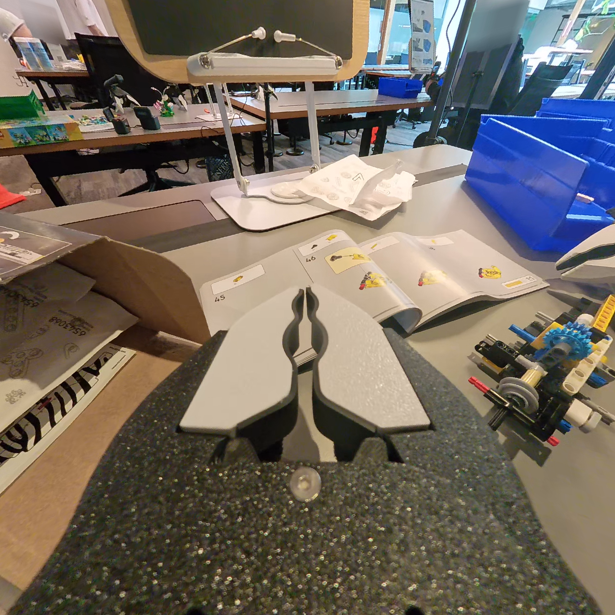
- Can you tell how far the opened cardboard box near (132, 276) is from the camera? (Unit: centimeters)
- 17.1cm
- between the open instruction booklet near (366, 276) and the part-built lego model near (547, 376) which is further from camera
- the open instruction booklet
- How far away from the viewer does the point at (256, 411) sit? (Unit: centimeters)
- 6.7cm
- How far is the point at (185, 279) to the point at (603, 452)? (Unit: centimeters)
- 28.2cm
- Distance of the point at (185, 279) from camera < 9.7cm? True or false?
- false
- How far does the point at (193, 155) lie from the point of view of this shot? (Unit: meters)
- 1.395m
